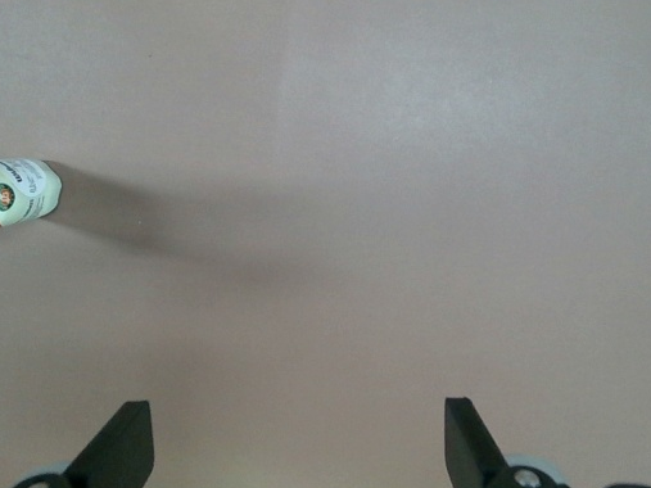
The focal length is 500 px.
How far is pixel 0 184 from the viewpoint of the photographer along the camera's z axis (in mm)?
500

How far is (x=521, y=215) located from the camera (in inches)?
24.08

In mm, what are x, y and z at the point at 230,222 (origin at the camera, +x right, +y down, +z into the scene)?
(-118, -27, 622)

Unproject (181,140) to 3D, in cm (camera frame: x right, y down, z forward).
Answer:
(-17.5, -12.6, 60.2)

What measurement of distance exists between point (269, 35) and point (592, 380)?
604 mm

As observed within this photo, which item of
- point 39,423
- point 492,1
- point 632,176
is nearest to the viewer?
point 492,1

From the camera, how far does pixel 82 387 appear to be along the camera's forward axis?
674 mm

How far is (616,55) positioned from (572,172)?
14.4 cm

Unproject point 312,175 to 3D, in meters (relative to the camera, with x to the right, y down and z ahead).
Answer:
(-0.016, -0.084, 0.607)

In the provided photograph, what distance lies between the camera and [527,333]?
0.645m

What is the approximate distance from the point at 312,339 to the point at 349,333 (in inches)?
1.94

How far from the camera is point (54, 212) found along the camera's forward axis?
0.624 meters

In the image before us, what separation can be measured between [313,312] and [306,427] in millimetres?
163

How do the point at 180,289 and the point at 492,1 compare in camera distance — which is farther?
the point at 180,289

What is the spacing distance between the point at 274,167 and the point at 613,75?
0.418 m

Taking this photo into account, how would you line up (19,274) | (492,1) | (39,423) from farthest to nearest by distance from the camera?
(39,423), (19,274), (492,1)

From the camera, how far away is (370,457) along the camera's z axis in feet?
2.257

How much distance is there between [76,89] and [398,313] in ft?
1.587

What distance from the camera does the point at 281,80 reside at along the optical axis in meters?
0.584

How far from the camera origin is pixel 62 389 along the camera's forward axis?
2.217 feet

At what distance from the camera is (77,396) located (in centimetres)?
67.7

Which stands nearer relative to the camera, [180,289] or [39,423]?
[180,289]

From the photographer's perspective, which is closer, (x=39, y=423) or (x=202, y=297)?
(x=202, y=297)
